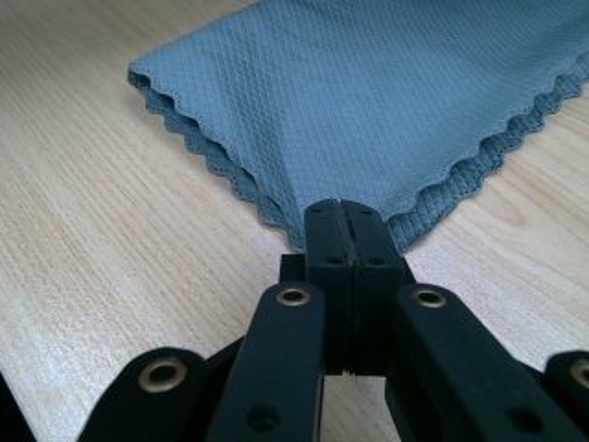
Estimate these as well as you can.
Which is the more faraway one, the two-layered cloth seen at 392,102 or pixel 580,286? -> The two-layered cloth seen at 392,102, by depth.
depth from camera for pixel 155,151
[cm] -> Somewhere near 14.2 centimeters.
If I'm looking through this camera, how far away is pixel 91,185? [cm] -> Roughly 13.4 centimeters from the viewpoint.
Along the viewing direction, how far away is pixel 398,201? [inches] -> It's about 4.7 inches away.
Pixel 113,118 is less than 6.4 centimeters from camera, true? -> No.
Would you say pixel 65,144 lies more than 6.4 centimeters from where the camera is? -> Yes.
